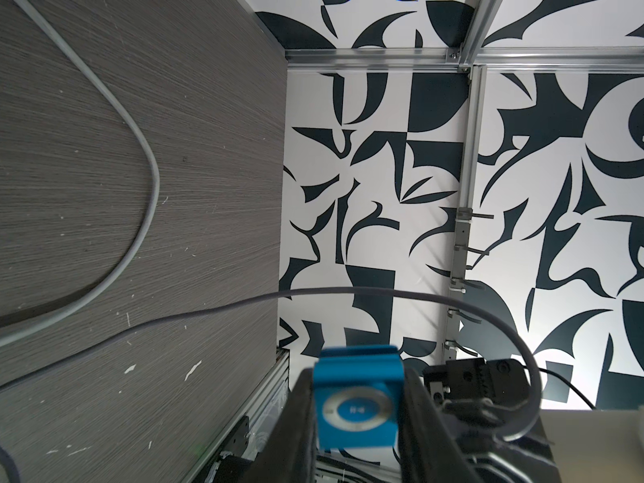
In this image, the depth of pixel (336, 52) is roughly 64.1 centimetres.
In this image, the depth of pixel (153, 328) is roughly 37.7 centimetres.
In this image, the depth of pixel (33, 386) is roughly 26.9 centimetres.
In this image, the depth of pixel (379, 281) is roughly 71.3 centimetres.
In this image, the depth of pixel (188, 186) is roughly 40.5 centimetres.
In this image, the depth of pixel (360, 172) is roughly 68.8 centimetres.
From the lens, pixel (530, 322) is about 60.7 centimetres away.
Measured point to point, pixel (188, 186) and pixel (33, 386) are 24.2 centimetres apart.
